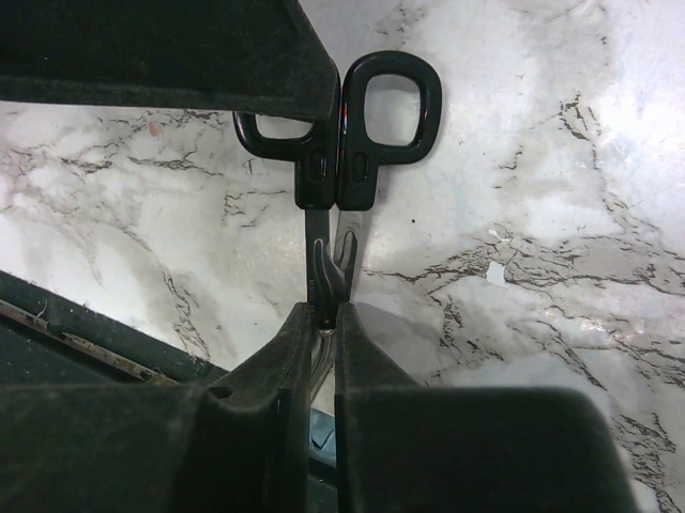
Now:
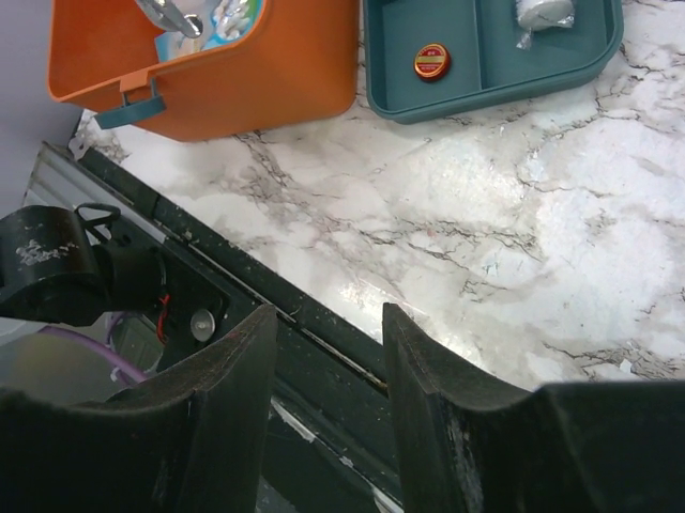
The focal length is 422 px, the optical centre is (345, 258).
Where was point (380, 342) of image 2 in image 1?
[145, 332]
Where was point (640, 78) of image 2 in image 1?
out of view
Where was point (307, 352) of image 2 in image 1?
[60, 368]
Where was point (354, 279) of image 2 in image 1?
[79, 240]
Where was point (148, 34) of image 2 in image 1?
out of view
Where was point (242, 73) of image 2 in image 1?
out of view
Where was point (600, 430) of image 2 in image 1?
on the gripper
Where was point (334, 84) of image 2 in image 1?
out of view
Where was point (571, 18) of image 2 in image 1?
out of view
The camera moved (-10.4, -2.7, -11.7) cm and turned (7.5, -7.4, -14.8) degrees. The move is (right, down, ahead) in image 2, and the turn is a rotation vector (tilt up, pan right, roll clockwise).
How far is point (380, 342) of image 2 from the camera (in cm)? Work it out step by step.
Same point in image 1: (145, 332)
Lens distortion: small
With the camera's turn undone = (145, 332) rotated by (-7.5, 7.4, 14.8) degrees = (185, 339)
Shift in x = 185 − 380 = -195 px
Pixels from centre = 185 − 345 = -160 px
Depth = (focal length × move right − pixels from centre × move ahead) ÷ shift = (422 × (-10.4) − (-160) × (-11.7)) ÷ (-195) = (-4388.8 − 1872) ÷ (-195) = -6260.8 ÷ (-195) = 32.1 cm
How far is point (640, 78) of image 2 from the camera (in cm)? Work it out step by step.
Same point in image 1: out of view, so can't triangulate
Depth by eye ≈ 24.8 cm
